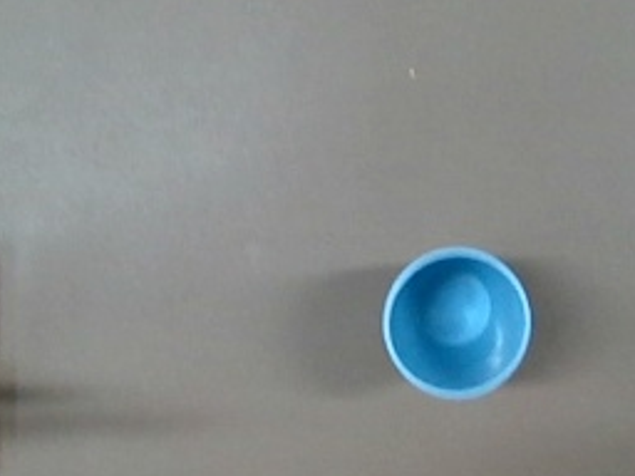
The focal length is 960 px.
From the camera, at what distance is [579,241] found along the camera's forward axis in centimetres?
60.7

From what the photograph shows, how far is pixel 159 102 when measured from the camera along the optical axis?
628 millimetres

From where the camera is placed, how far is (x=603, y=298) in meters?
0.606

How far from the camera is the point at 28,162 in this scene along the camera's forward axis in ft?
2.086

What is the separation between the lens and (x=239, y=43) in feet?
2.046

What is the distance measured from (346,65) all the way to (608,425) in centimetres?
28.4

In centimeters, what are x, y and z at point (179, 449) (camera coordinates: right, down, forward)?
(-9.1, 14.1, 62.9)

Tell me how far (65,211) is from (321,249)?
0.550 feet

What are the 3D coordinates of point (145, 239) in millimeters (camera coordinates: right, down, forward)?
(-111, 2, 630)

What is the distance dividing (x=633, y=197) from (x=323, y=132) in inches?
7.85

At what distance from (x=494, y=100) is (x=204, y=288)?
220mm

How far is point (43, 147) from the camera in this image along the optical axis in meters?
0.635

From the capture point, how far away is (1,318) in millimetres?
639

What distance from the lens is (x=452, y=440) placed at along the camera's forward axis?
2.015 feet

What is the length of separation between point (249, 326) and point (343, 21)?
7.94 inches

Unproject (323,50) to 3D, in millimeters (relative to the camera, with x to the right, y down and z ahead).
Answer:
(4, -116, 619)

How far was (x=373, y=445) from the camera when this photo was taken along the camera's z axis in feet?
2.030

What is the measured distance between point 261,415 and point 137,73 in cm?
23.3
